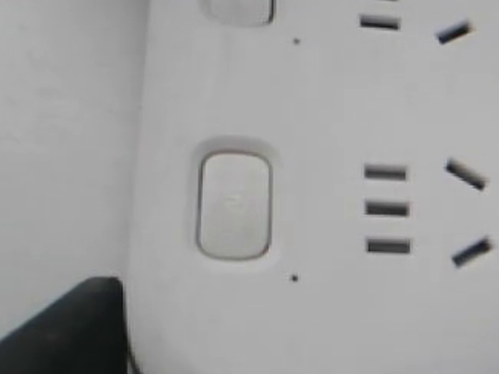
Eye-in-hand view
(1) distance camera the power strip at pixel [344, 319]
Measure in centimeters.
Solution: Maybe 10.3 cm.
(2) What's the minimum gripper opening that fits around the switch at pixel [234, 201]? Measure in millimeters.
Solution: It's about 10 mm across.
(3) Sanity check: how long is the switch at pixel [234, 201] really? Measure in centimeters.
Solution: 1.6 cm end to end.
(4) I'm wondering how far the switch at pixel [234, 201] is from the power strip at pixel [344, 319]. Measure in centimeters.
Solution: I get 2.3 cm.
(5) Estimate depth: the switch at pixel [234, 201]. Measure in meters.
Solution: Approximately 0.107 m.
